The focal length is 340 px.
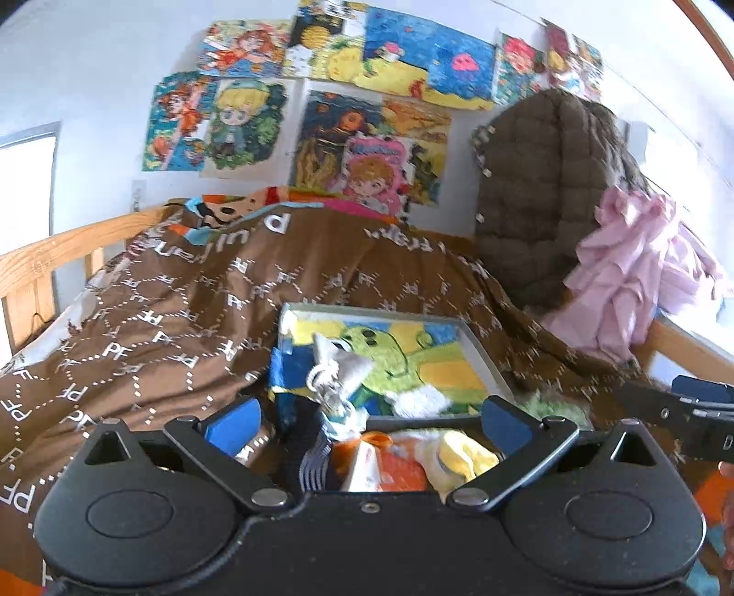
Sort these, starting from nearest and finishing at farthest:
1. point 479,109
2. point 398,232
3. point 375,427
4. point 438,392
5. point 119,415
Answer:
1. point 119,415
2. point 375,427
3. point 438,392
4. point 398,232
5. point 479,109

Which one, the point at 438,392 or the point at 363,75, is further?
the point at 363,75

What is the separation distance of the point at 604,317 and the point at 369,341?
47.0 centimetres

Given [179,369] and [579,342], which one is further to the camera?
[579,342]

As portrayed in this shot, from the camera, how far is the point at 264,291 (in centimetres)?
59.3

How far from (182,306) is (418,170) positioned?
0.928 m

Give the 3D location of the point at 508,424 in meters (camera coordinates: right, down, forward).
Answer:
(0.049, 0.039, 0.113)

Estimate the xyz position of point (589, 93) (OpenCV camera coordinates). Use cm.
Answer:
(100.6, -102.6, 108.9)

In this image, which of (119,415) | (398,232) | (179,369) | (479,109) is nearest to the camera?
(119,415)

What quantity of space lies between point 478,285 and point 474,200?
58.3 cm

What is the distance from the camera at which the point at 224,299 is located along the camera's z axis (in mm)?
521

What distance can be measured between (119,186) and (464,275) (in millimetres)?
1211

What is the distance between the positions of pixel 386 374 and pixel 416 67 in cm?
109.1

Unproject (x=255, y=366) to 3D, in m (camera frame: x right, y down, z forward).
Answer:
(-0.160, 0.070, 0.453)

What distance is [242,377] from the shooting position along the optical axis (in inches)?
16.25

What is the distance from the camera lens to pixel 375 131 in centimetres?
105.8

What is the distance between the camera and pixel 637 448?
6.8 cm

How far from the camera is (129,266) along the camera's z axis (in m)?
0.542

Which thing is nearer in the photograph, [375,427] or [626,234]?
[375,427]

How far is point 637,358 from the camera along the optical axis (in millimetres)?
545

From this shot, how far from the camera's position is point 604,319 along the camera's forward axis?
567 millimetres

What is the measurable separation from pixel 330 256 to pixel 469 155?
0.787m

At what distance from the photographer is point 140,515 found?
45 millimetres
